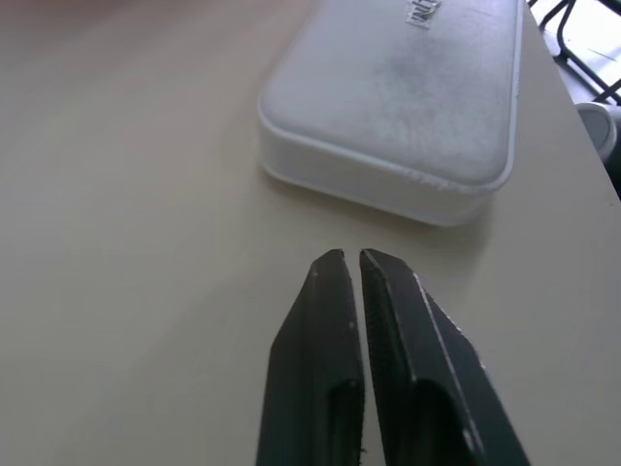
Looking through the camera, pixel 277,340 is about 3 inches away.
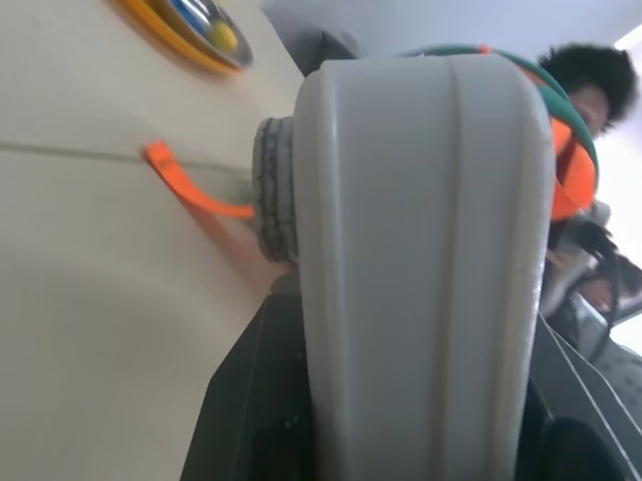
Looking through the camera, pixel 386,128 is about 2 inches away.
